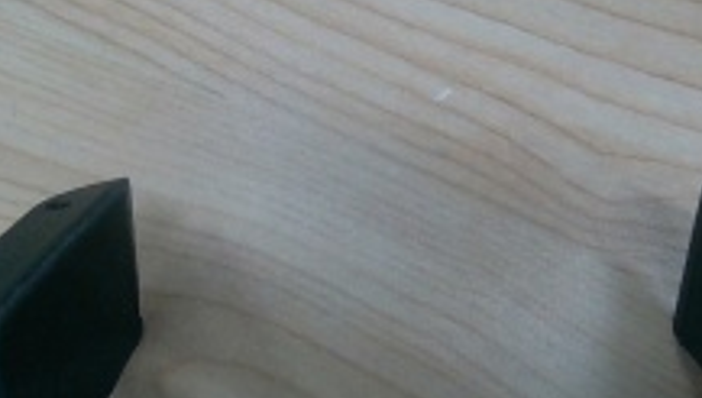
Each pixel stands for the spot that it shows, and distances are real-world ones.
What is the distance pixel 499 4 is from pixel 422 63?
2.1cm

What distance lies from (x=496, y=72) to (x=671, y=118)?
3.2cm

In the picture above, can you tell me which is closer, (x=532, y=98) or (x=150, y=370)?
(x=150, y=370)

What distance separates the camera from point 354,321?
0.366 ft

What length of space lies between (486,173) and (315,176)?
0.030 meters

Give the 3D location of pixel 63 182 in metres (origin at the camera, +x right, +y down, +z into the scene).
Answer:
(-0.050, -0.003, 0.121)

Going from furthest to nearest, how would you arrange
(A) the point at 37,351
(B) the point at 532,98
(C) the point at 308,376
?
1. (B) the point at 532,98
2. (C) the point at 308,376
3. (A) the point at 37,351

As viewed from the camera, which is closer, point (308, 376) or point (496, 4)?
point (308, 376)

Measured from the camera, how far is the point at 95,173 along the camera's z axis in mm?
122

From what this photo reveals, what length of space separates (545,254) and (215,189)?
0.056m

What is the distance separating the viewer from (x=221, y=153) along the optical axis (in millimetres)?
123

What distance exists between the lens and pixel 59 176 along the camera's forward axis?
0.398 feet

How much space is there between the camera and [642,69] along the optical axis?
0.132 metres

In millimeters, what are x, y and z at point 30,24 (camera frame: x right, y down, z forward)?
(-62, -34, 135)

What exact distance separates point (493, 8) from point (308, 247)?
0.061 metres

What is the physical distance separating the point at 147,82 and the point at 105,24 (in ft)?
0.055

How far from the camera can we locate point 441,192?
12.1 cm

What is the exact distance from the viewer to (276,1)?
0.137 meters

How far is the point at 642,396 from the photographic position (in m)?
0.107

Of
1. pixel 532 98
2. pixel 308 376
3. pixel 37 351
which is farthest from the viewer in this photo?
pixel 532 98

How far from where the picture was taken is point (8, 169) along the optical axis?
12.2 centimetres

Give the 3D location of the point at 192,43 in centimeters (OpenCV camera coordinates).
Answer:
(-3.0, -3.0, 13.3)
